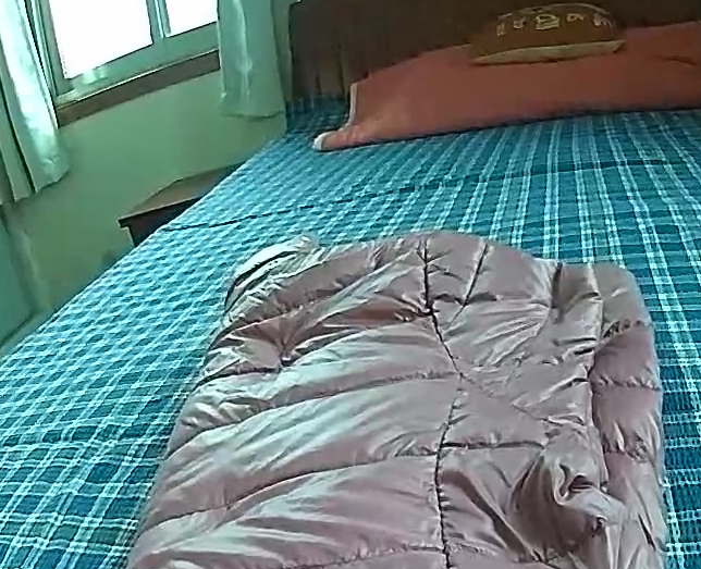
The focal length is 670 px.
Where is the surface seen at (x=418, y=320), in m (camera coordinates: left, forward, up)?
(-0.041, 0.407, -0.022)

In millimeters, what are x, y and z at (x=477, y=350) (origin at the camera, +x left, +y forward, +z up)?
(-70, 366, -37)

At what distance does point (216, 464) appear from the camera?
0.319 metres

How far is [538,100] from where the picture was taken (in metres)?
1.458

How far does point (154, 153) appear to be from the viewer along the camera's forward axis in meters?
2.322

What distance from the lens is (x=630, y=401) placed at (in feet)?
1.038

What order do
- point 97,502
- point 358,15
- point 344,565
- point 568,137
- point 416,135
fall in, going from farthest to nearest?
point 358,15 > point 416,135 > point 568,137 > point 97,502 > point 344,565

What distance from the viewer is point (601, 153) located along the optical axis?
99.0 cm

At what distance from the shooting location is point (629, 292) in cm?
43.7

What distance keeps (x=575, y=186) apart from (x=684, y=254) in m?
0.286

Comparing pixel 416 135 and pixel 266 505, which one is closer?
pixel 266 505

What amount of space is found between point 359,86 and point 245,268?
4.598 ft

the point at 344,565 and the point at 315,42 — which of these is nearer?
the point at 344,565

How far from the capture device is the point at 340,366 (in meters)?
0.375

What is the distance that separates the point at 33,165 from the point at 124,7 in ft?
2.153

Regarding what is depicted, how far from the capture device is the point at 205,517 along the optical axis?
281 mm

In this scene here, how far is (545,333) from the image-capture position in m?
0.373

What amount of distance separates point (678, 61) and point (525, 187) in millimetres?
881

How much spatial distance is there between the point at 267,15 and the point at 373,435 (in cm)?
185.7

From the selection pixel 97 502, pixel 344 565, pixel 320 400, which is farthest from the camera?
pixel 97 502

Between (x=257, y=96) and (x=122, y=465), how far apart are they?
5.388ft

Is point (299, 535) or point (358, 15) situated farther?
point (358, 15)

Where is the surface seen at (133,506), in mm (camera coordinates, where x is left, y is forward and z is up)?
(158, 436, -142)
